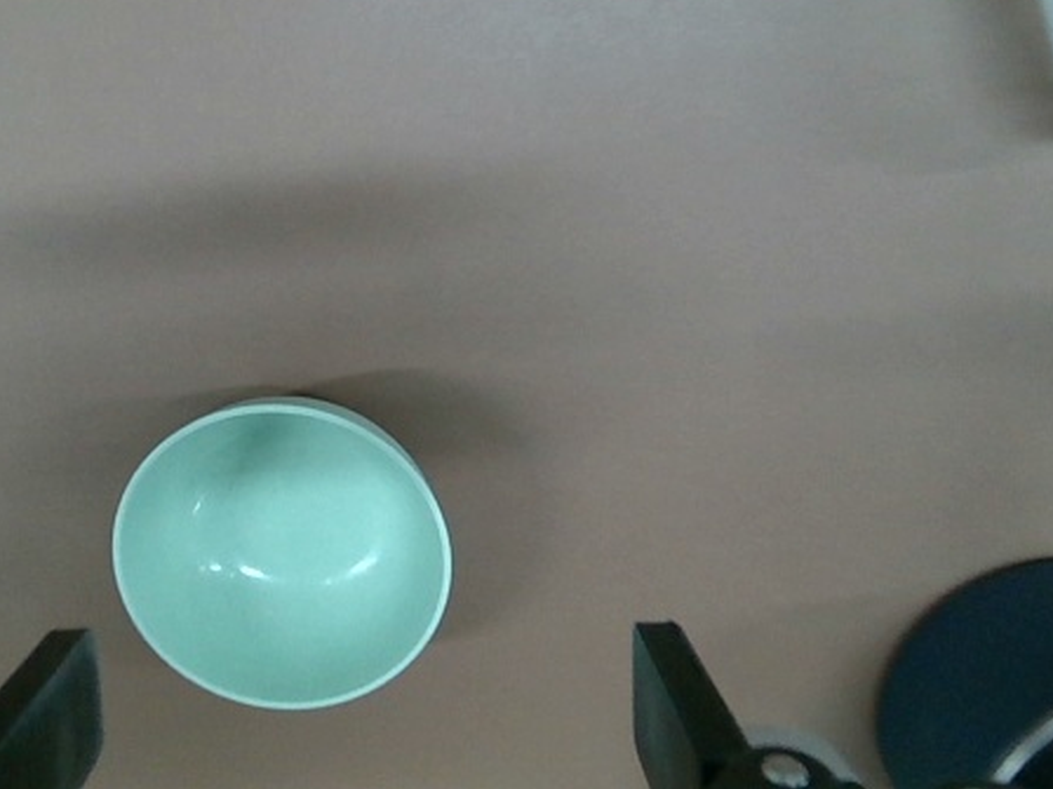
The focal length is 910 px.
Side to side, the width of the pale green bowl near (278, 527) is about 0.13 metres.
